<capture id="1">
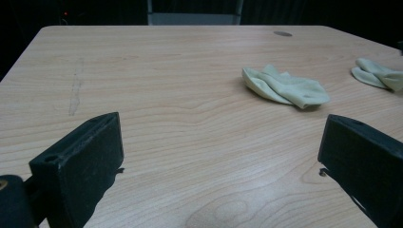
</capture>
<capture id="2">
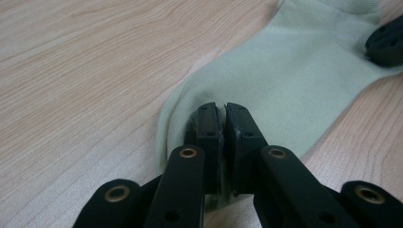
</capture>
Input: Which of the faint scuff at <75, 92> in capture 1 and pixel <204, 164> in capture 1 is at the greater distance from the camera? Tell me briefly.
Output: The faint scuff at <75, 92> in capture 1, I'd say.
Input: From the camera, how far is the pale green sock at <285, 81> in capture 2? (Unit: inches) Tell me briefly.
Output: About 4 in.
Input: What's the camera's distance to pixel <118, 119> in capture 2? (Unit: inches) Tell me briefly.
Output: Somewhere near 5 in.
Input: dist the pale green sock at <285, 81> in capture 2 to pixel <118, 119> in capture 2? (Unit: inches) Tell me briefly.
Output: 4 in
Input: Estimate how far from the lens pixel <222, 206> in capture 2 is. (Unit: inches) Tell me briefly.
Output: Looks like 4 in.
